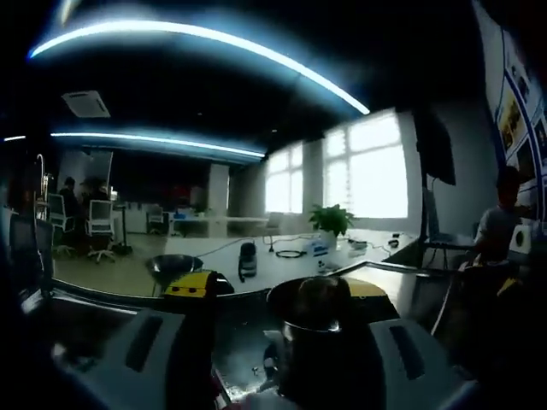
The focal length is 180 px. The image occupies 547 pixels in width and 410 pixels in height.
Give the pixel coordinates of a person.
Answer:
(499, 224)

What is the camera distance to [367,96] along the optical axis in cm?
254.8

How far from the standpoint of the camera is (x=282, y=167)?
4962mm

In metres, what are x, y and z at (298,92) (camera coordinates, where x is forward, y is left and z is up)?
(2.637, -0.316, 1.713)

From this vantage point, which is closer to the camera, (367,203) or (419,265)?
(419,265)

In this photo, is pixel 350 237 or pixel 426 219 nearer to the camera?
pixel 426 219

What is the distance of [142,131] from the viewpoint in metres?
2.882

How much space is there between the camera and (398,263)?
39.64 inches

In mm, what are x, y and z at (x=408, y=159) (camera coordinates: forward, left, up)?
(2338, -2065, 598)

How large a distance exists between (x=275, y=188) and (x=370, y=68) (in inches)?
152.67

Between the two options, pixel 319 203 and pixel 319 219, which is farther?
pixel 319 203

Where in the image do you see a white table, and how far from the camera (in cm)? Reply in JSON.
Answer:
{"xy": [281, 266], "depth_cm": 82.8}

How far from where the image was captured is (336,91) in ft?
7.014

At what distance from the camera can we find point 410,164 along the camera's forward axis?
2.303 m

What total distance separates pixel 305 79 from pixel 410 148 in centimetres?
198.0

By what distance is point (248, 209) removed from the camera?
6118mm

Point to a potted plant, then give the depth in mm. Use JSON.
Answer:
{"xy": [332, 221], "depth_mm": 1357}

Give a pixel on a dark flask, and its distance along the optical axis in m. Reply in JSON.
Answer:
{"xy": [248, 260], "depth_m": 0.689}

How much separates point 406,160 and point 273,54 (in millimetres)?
2465

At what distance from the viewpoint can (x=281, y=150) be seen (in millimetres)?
5108

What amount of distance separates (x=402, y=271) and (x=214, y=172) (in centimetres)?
596.4
